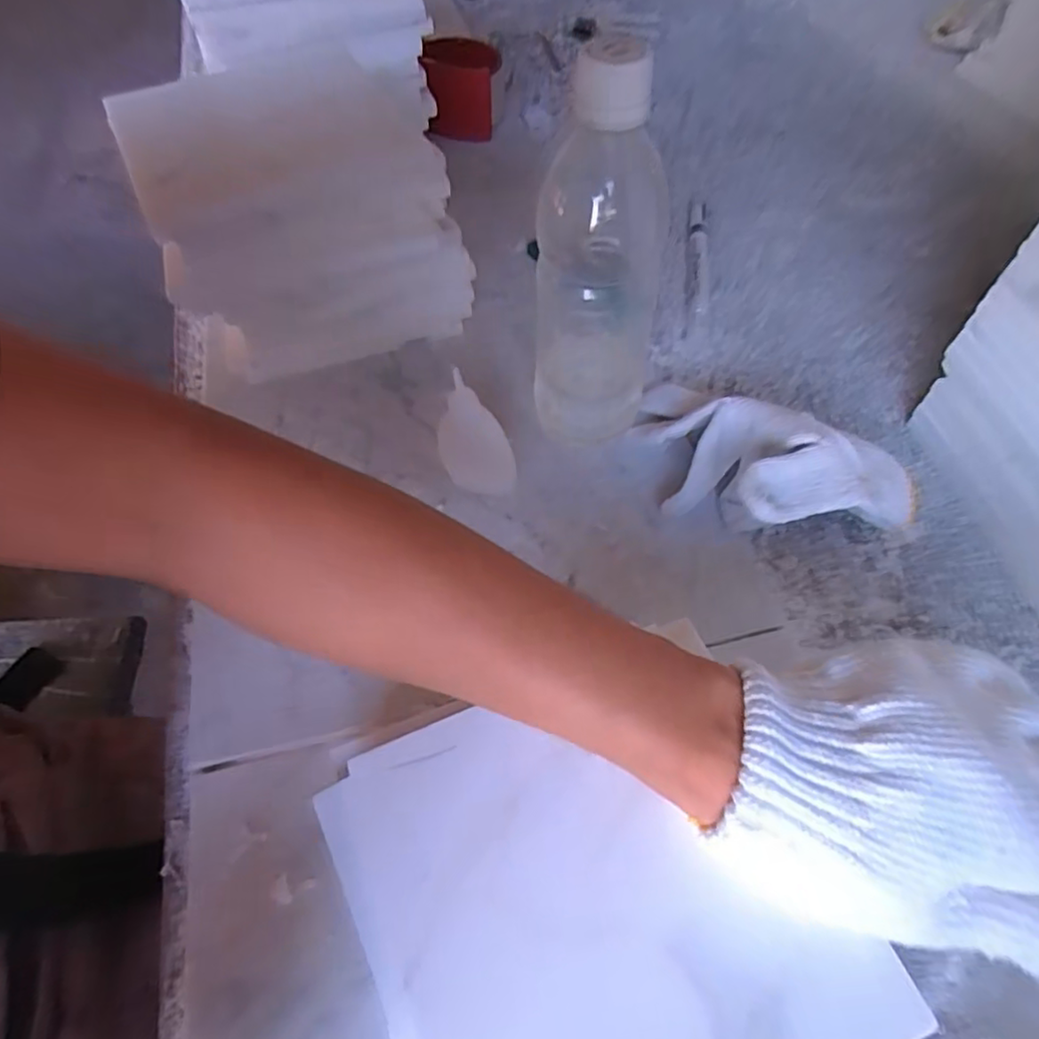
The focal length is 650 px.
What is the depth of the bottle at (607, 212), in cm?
33.6
